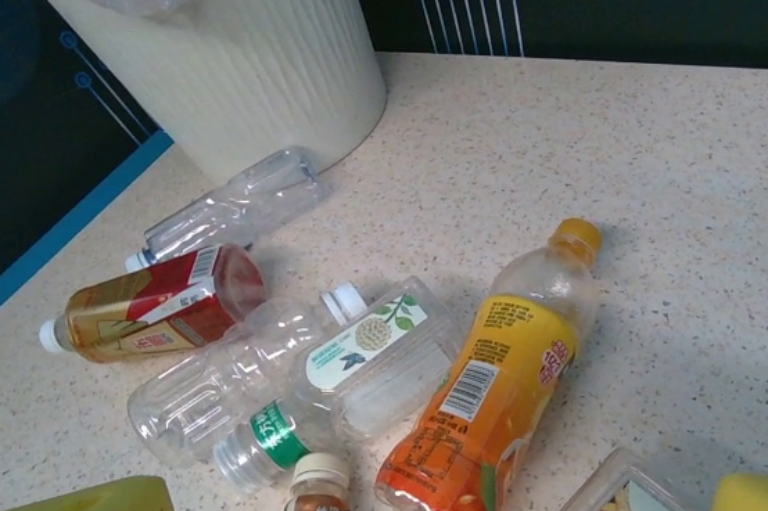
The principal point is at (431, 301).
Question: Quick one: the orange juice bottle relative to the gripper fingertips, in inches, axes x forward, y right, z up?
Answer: [6.1, 0.2, -1.8]

